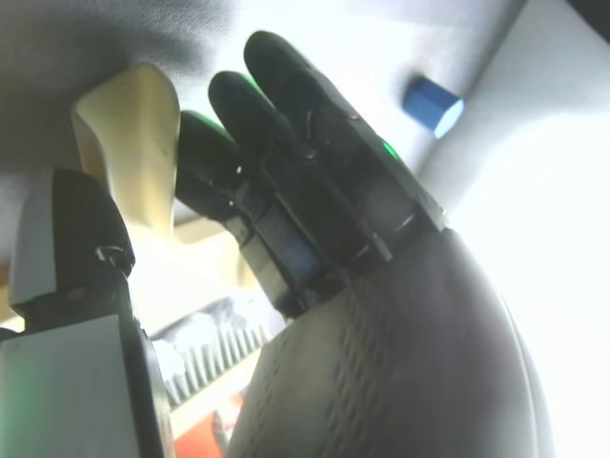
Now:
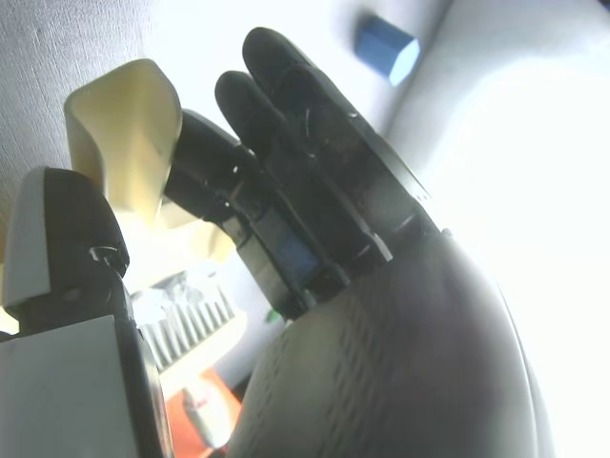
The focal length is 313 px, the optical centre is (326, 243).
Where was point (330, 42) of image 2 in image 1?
[382, 100]
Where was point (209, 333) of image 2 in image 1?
[243, 357]
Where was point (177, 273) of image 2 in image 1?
[221, 299]
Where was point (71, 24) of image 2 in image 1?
[187, 97]
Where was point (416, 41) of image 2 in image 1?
[461, 101]
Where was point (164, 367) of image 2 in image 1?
[199, 388]
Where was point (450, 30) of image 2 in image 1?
[488, 84]
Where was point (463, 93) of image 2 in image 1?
[499, 142]
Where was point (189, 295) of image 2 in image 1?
[233, 320]
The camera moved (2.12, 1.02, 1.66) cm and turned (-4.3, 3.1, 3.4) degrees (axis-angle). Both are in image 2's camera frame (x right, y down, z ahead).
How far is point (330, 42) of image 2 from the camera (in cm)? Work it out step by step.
In image 1: (382, 100)
Lens distortion: small
With the camera's turn undone = (382, 100) rotated by (4.3, -3.1, -3.4) degrees = (357, 69)
Shift in x = 357 - 330 = 27 px
Pixels from centre = 357 - 326 = 31 px
Depth = (focal length * move right - pixels from centre * move ahead) / shift = (313 * 2.12 - 31 * 1.66) / 27 = (663.56 - 51.46) / 27 = 612.1 / 27 = 22.7 cm
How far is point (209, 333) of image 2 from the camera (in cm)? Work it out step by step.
In image 1: (243, 357)
Lens distortion: small
With the camera's turn undone = (243, 357) rotated by (4.3, -3.1, -3.4) degrees = (233, 338)
Shift in x = 233 - 209 = 24 px
Pixels from centre = 233 - 326 = -93 px
Depth = (focal length * move right - pixels from centre * move ahead) / shift = (313 * 2.12 - (-93) * 1.66) / 24 = (663.56 - (-154.38)) / 24 = 817.94 / 24 = 34.1 cm
